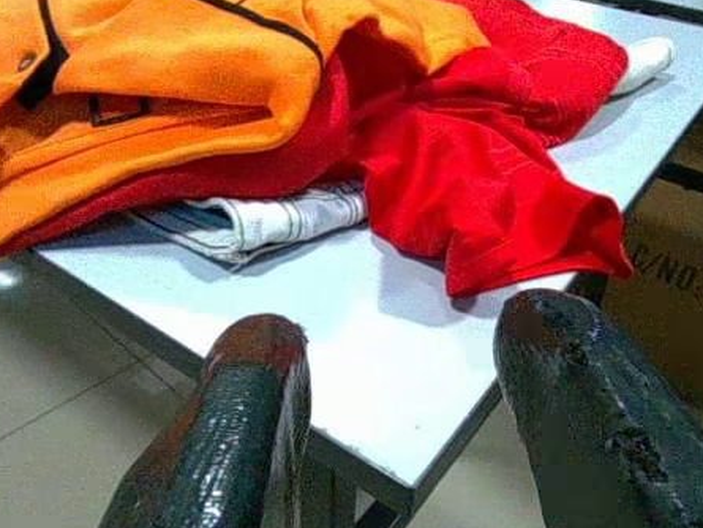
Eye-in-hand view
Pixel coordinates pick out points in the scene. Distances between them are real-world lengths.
### I'm wondering how far the spot at (x=300, y=133) is from the spot at (x=84, y=255).
That's roughly 113 millimeters.

### I'm wondering how far the spot at (x=141, y=301) is from the spot at (x=580, y=316).
That's roughly 219 millimeters.

### I'm wondering how far the spot at (x=210, y=147) is from the spot at (x=681, y=418).
That's roughly 235 millimeters.

### Which of the spot at (x=84, y=255) or the spot at (x=681, y=418) is the shorter distance from the camera?
The spot at (x=681, y=418), I think.

### How far does the camera sit from the spot at (x=580, y=316)?
Its depth is about 85 millimeters.

### How far away does the spot at (x=300, y=133) sit from the point where this was shot?
It's roughly 279 millimeters from the lens.

### Depth reading at the spot at (x=210, y=147)?
271 millimeters.

